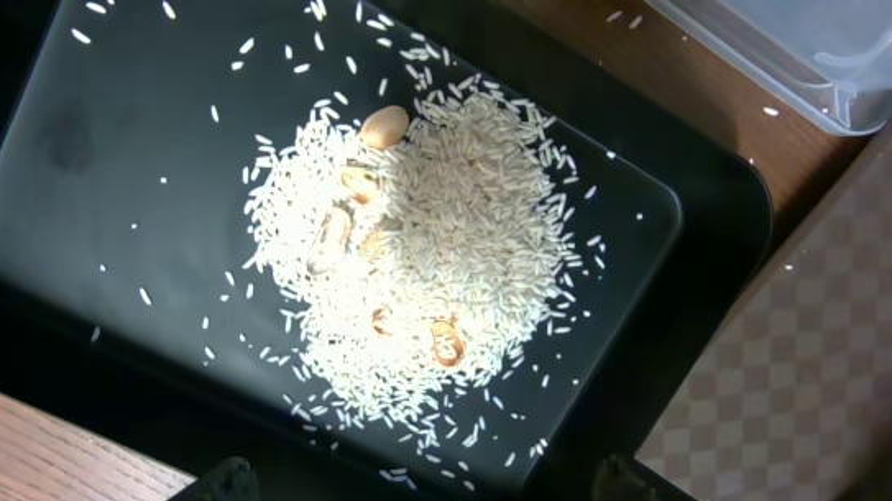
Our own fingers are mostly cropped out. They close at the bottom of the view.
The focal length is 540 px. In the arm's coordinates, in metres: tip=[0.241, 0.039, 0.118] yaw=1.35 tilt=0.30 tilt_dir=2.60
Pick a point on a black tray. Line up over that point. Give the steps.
Black tray: pixel (684, 257)
Going straight down, the gripper lands at: (390, 326)
Offset right in the image ≈ 0.119 m
Offset up in the image ≈ 0.029 m
Image right, in the arm's axes = (cos(yaw), sin(yaw)) = (cos(1.35), sin(1.35)) = (0.219, 0.976)
Image up, in the arm's axes = (-sin(yaw), cos(yaw)) = (-0.976, 0.219)
Move = offset right × image right + offset up × image up = 0.119 × (0.219, 0.976) + 0.029 × (-0.976, 0.219) = (-0.002, 0.122) m
New position = tip + move = (0.241, 0.039) + (-0.002, 0.122) = (0.239, 0.161) m
Length of the move = √((-0.002)² + 0.122²) = 0.122 m
Already lined up (within 0.02 m)? 0.122 ≥ 0.02, so no
